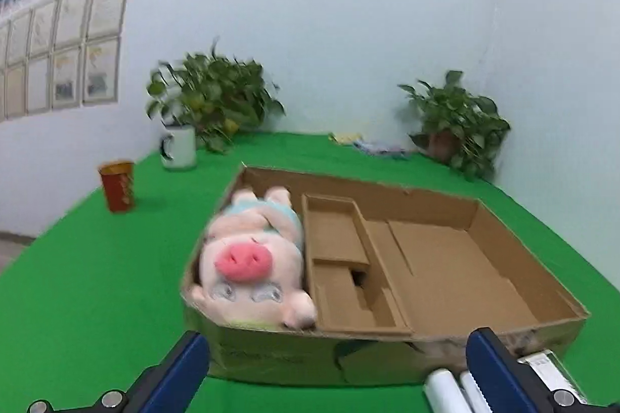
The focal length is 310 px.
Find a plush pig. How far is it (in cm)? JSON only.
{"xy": [253, 267], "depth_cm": 23.3}
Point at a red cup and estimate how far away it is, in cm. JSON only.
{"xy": [118, 192], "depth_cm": 45.9}
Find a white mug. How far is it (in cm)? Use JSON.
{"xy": [178, 148], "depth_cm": 67.7}
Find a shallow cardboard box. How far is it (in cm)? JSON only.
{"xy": [529, 330], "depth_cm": 26.4}
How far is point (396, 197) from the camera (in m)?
0.56
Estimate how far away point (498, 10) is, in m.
0.94
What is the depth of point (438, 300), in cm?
39.2
